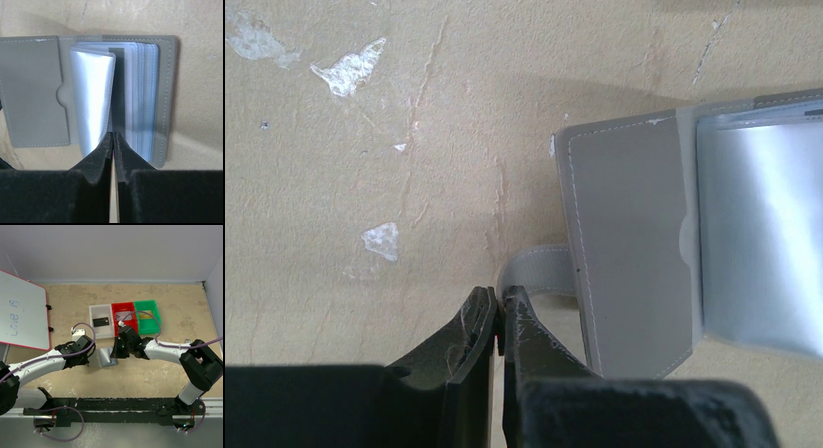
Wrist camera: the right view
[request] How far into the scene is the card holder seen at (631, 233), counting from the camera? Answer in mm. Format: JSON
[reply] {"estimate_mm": 141}
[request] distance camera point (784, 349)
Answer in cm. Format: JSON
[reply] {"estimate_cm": 16.0}
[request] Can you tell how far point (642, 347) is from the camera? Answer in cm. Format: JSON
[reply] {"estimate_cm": 14.9}
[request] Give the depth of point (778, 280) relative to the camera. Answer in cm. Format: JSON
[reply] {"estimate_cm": 15.6}
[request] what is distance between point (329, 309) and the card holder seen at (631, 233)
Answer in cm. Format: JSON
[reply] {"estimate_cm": 13.8}
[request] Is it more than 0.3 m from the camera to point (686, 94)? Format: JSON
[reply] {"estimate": false}
